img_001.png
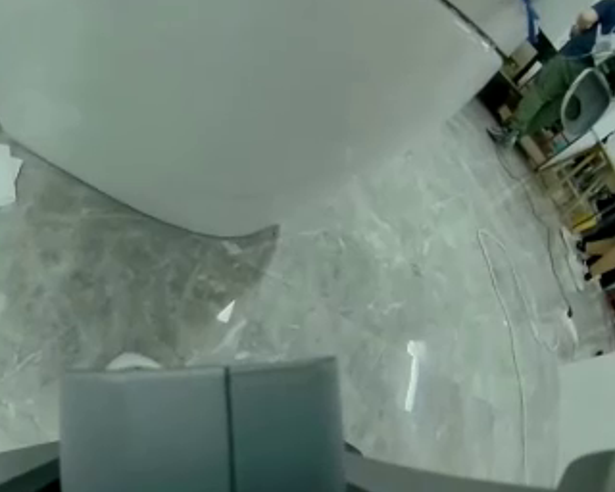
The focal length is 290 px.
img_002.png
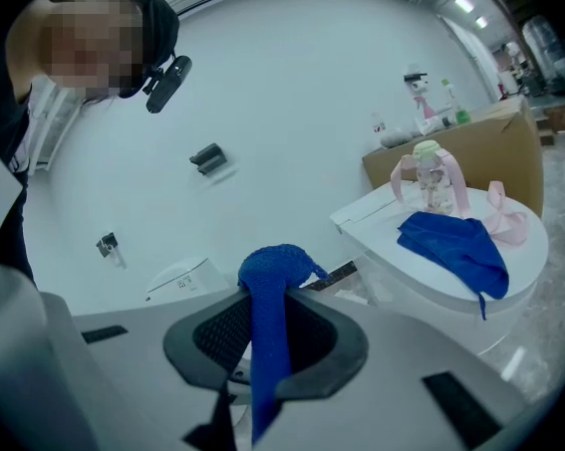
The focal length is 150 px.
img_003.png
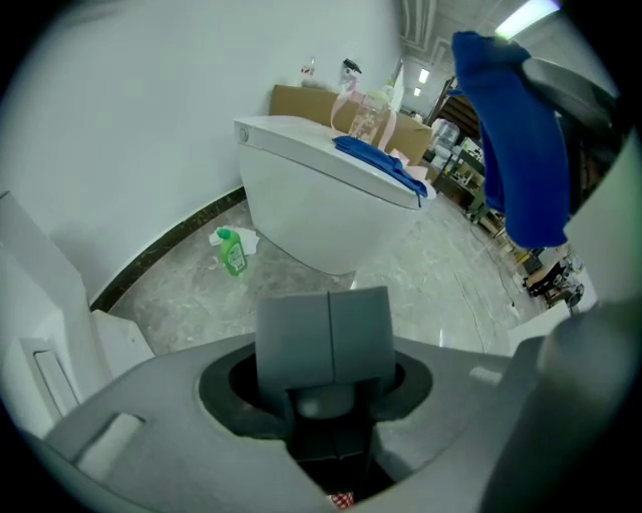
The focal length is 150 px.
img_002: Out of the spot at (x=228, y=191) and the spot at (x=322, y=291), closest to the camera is the spot at (x=228, y=191).
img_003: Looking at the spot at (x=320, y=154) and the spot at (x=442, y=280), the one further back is the spot at (x=442, y=280).
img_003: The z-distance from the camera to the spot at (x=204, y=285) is 52.9 cm.
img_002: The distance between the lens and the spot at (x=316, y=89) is 72.2 cm.
